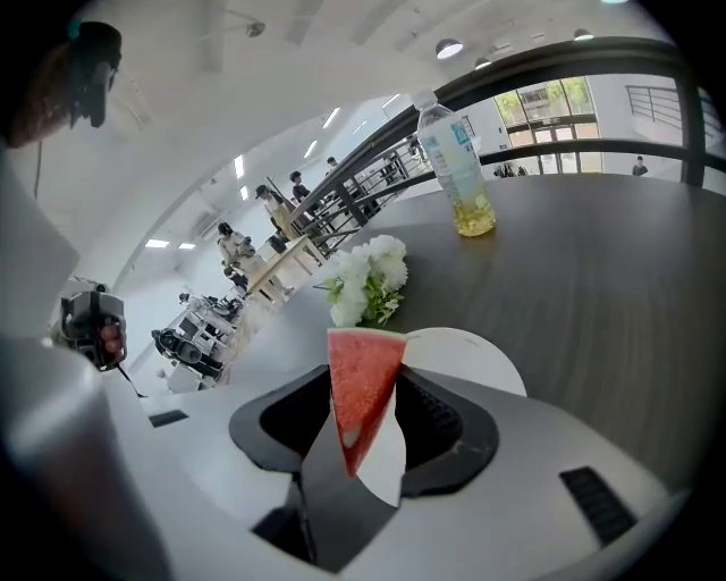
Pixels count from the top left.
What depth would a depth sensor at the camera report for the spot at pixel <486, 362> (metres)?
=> 0.110 metres
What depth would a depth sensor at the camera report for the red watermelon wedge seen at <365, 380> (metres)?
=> 0.087 metres
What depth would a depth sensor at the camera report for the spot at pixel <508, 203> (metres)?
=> 0.228 metres
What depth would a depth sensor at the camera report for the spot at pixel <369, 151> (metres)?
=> 0.586 metres
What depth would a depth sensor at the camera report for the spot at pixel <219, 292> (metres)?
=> 5.145 metres
